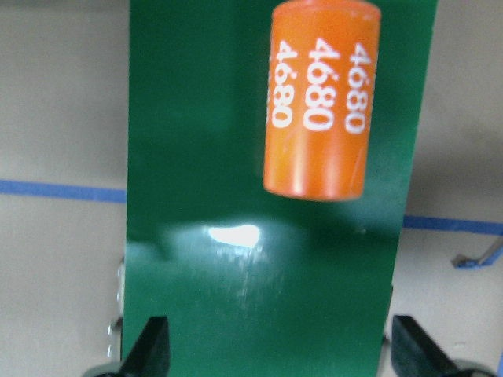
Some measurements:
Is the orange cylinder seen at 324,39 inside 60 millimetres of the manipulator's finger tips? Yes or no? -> No
